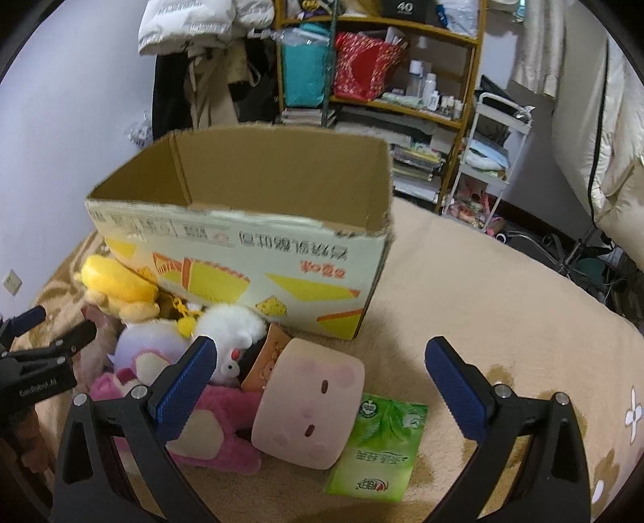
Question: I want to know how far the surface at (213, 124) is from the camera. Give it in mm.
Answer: 827 millimetres.

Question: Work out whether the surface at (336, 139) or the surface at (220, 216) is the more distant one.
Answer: The surface at (336, 139).

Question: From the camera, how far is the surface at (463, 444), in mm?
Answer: 135 millimetres.

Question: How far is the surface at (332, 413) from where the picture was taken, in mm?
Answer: 114 millimetres.

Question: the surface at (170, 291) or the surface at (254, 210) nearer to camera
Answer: The surface at (170, 291).

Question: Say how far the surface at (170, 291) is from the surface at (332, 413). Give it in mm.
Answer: 184 millimetres.

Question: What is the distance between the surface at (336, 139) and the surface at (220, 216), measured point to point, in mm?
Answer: 148 millimetres.

